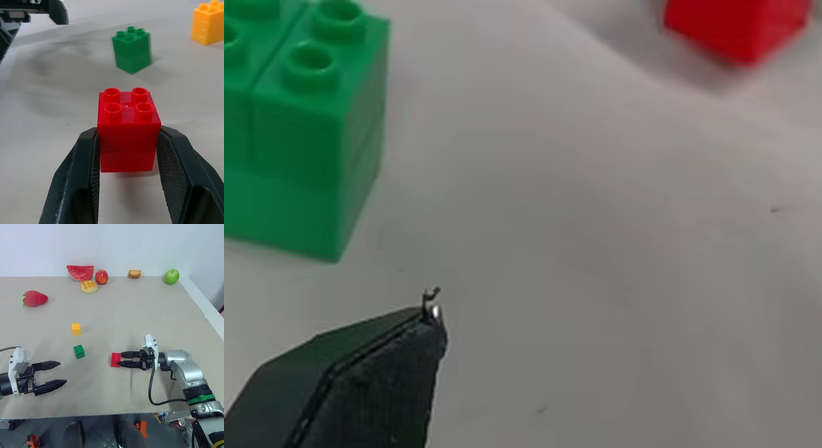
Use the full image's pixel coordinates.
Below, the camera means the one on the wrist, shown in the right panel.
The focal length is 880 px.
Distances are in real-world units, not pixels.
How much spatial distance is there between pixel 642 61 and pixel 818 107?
0.055 metres

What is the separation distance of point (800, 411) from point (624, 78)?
11.5cm

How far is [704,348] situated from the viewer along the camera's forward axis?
0.184m

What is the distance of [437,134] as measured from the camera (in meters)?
0.221

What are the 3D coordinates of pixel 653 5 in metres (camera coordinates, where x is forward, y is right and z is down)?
(0.283, 0.042, -0.070)

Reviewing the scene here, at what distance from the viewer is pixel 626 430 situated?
6.55 inches

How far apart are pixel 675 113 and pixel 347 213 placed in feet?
0.339

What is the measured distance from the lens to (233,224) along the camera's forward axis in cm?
18.0

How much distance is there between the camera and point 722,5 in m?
0.253

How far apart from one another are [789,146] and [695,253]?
2.32 inches

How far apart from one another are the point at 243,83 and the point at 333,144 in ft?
0.058

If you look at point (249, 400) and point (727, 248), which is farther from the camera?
point (727, 248)

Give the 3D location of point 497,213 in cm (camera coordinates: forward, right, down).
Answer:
(20.5, -0.5, -0.2)

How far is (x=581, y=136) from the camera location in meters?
0.230

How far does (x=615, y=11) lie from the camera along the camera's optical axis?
0.277 m

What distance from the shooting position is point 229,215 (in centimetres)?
17.9

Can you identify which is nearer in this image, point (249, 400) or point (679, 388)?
point (249, 400)

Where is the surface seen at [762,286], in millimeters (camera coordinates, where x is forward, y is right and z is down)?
(200, 56, 14)

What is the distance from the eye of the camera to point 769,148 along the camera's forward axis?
24.0 cm
